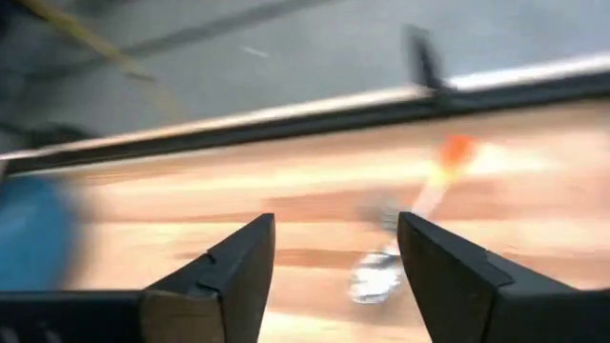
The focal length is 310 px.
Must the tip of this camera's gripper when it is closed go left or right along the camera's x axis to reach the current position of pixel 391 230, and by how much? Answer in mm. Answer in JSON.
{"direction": "right", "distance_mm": 62}

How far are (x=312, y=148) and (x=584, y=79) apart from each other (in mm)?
243

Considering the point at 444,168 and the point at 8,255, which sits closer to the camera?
the point at 444,168

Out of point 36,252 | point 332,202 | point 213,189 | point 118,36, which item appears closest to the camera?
point 332,202

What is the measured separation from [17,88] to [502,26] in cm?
305.7

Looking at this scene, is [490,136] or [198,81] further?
[198,81]

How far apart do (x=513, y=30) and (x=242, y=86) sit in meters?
1.108

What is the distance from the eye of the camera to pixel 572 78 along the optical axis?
256mm

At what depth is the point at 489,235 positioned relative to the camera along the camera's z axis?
24.9 cm

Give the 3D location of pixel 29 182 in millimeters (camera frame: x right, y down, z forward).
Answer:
(-429, 16, 467)

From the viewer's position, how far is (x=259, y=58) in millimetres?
1474

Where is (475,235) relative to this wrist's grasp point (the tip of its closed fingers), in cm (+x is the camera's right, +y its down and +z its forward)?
(12.5, 3.4, 14.4)

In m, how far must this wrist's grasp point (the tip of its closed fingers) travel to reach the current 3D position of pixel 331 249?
0.189

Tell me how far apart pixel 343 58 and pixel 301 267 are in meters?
1.166

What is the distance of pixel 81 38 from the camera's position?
212.6 cm

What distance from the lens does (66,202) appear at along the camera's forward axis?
44.2cm

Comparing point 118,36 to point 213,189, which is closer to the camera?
point 213,189

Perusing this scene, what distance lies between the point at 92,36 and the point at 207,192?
7.824ft

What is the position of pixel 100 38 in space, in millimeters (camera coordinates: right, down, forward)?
(-1395, -889, 2036)

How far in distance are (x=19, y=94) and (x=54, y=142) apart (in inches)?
96.20

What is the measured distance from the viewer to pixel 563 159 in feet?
0.813

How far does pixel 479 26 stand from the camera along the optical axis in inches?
44.69

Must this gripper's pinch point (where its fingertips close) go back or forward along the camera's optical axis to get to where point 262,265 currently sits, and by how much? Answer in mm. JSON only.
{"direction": "back", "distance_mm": 24}

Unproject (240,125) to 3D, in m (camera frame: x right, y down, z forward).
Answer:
(-0.081, -0.055, 0.361)

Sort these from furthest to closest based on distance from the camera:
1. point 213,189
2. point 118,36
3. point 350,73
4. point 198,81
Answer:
point 118,36
point 198,81
point 350,73
point 213,189

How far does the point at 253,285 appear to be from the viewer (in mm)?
78

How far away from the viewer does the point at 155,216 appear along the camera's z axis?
0.375 m
